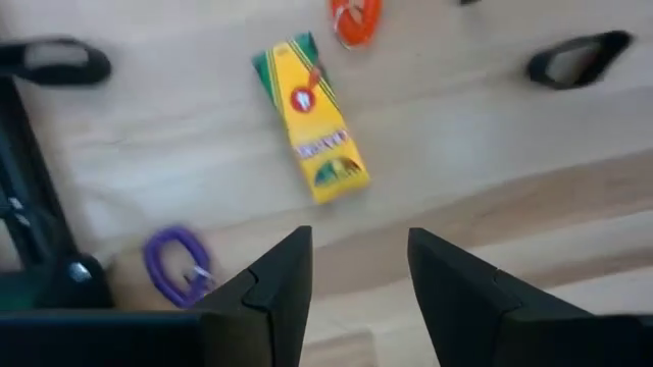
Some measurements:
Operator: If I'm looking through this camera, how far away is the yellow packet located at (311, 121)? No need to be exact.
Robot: About 20cm.
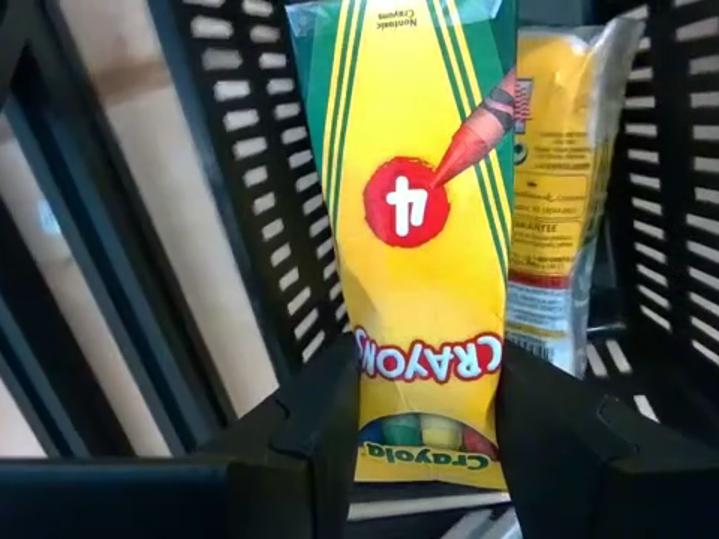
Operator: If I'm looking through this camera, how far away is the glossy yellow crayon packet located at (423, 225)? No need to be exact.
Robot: About 8cm.
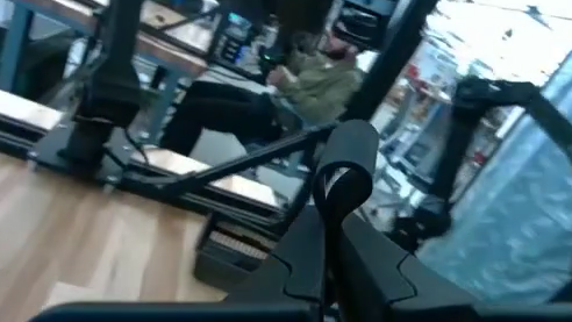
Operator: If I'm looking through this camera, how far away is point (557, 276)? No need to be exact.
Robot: About 171cm.
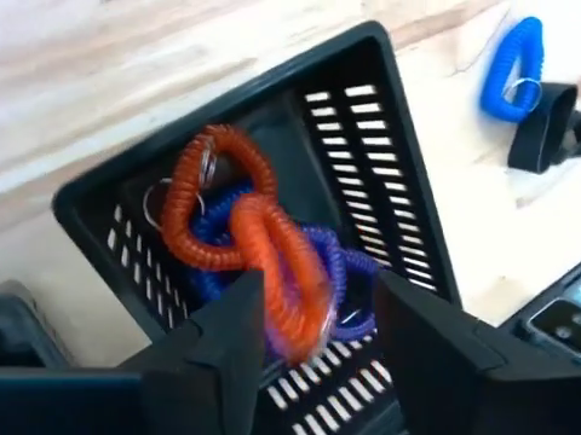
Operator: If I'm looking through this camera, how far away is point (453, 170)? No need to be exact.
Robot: About 24cm.
